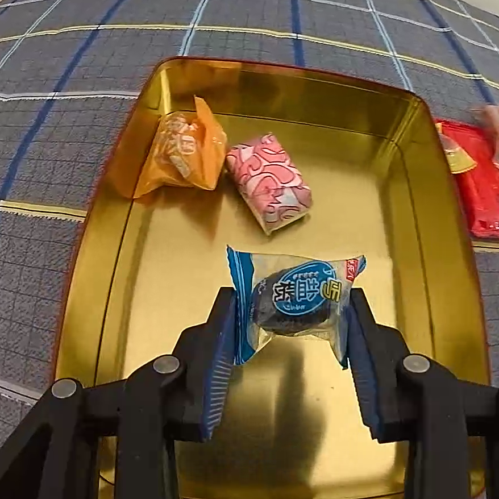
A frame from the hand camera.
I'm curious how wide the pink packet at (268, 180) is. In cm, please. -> Around 3.4 cm
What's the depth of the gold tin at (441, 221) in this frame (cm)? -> Around 18.6 cm
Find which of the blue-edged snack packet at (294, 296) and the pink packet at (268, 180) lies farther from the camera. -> The pink packet
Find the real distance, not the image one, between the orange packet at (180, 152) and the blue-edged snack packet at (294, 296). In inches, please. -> Around 4.2 in
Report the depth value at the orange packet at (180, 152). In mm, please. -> Around 178 mm
